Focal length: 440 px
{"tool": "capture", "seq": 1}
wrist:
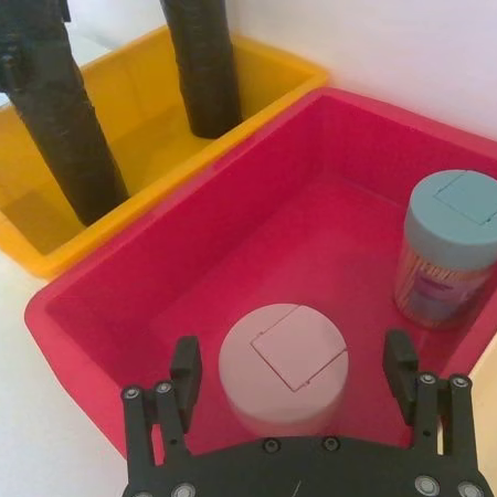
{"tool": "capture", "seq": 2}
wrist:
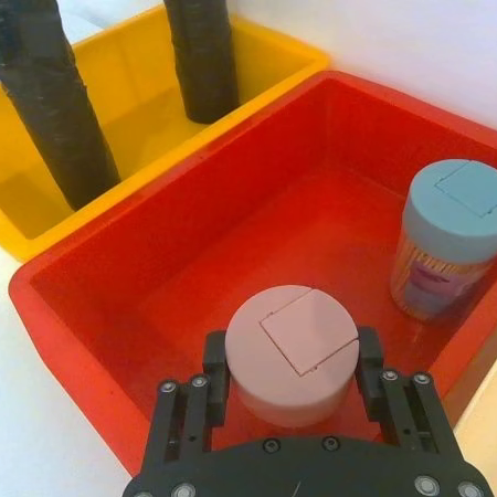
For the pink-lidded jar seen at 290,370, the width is 5 centimetres.
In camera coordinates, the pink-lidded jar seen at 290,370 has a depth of 15 centimetres.
